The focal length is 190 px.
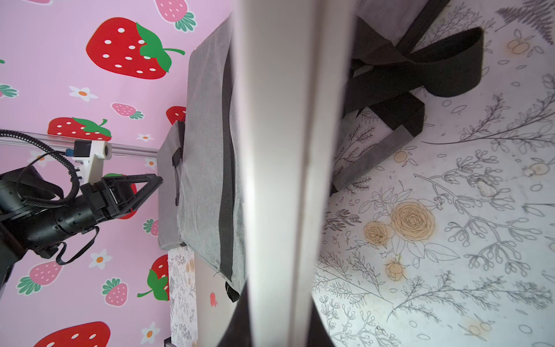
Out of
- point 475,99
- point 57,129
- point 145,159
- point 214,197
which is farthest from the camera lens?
point 145,159

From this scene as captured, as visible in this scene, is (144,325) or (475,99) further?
(144,325)

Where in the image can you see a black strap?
(435, 68)

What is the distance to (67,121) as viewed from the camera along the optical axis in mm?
660

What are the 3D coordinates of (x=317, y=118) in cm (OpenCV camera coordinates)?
(1.0, -1.1, 4.5)

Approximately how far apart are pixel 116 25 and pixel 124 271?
754 mm

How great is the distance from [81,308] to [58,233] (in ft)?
1.720

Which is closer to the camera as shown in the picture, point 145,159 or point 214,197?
point 214,197

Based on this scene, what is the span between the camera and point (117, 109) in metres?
0.664

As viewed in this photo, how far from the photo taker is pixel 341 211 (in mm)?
266

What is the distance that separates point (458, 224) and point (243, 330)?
0.220 metres

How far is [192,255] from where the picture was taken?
2.002 feet

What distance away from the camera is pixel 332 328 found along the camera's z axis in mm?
64

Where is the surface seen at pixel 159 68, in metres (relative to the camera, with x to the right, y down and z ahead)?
(-0.331, -0.271, 0.559)

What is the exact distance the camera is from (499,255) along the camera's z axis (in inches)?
6.47

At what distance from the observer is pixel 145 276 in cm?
77.1

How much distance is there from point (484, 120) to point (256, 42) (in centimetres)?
23.8

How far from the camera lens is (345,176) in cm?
25.4
